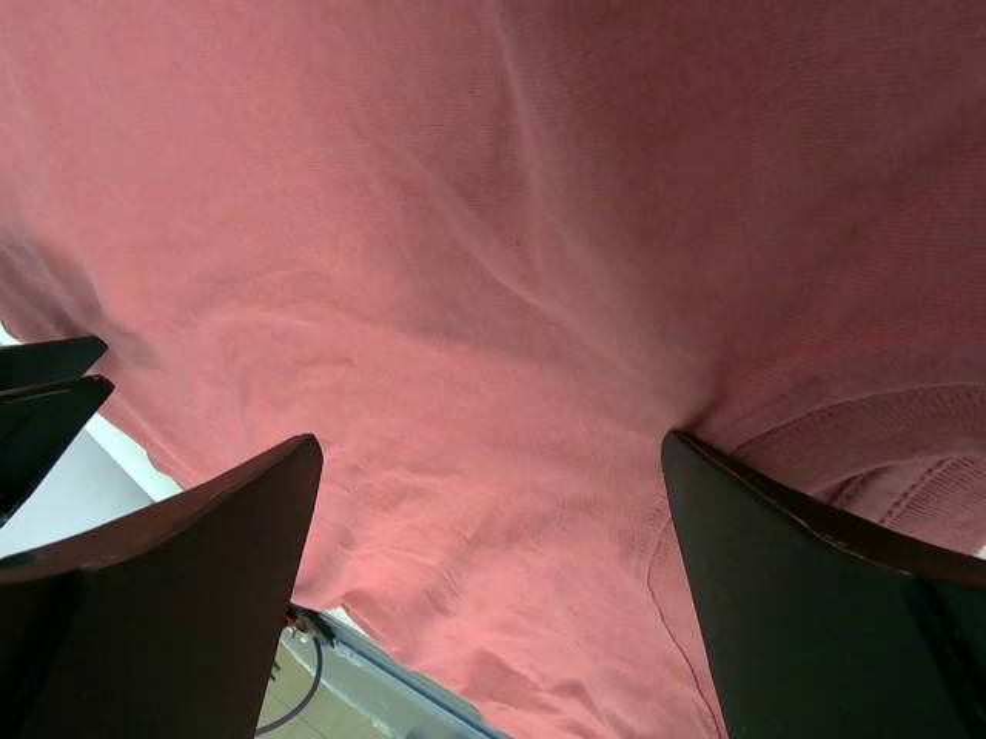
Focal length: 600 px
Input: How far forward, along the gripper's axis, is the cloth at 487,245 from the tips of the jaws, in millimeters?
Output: Roughly 35 millimeters ahead of the tips.
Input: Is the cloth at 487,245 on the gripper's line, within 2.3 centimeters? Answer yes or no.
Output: No
